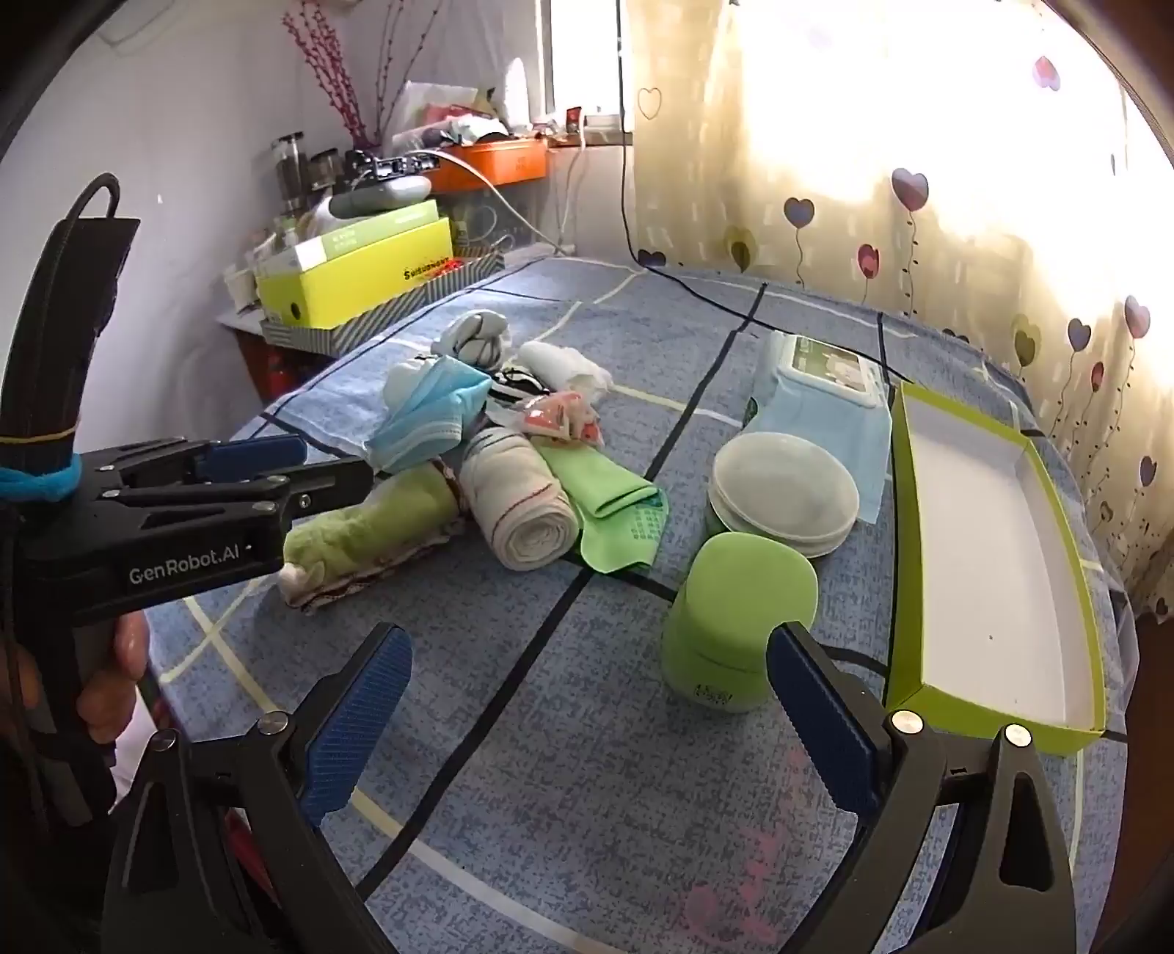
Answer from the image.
**Question:** How wide is the white towel at column 527, row 521, for grasping purposes?
**Answer:** 4.4 cm.

**Question:** Quick question, how long is the white towel at column 527, row 521?
**Answer:** 7.8 cm.

**Question:** closer one? the green cloth at column 621, row 511 / the white towel at column 527, row 521
**Answer:** The white towel.

**Question:** The green cloth at column 621, row 511 to the white towel at column 527, row 521, how far?
**Answer:** 6.1 cm.

